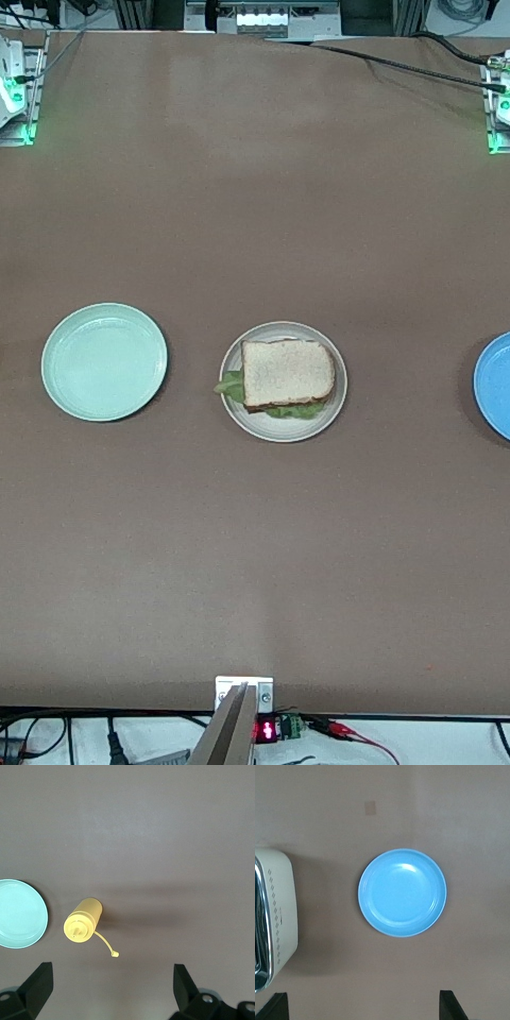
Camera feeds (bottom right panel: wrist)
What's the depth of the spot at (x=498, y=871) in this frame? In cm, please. 60.5 centimetres
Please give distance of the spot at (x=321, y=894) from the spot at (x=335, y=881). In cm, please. 4.5 centimetres
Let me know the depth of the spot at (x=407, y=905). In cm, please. 59.3 centimetres
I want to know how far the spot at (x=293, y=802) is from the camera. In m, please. 0.556 metres
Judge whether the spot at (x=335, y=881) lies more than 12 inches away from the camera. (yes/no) yes
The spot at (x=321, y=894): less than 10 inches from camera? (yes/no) no
